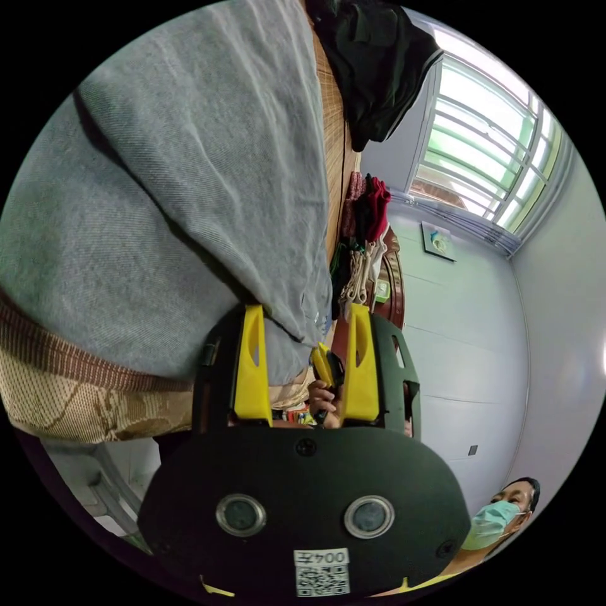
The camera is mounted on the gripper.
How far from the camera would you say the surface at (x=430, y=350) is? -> 176.1 cm
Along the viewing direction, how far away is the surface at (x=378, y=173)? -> 217.8 cm
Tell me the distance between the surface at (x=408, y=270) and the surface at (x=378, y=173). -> 160.5 cm
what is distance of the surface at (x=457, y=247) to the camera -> 229.6 cm
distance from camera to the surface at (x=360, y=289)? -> 108.5 cm
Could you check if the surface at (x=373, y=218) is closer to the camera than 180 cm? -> yes
